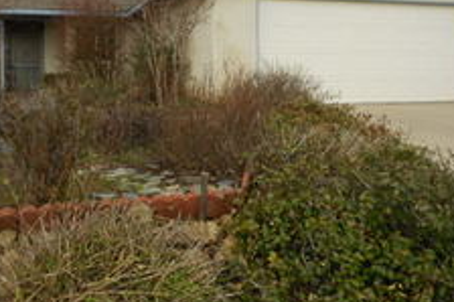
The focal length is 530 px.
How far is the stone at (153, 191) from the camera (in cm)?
390.0
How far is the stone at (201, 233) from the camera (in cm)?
358.0
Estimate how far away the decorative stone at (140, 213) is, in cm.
368.0
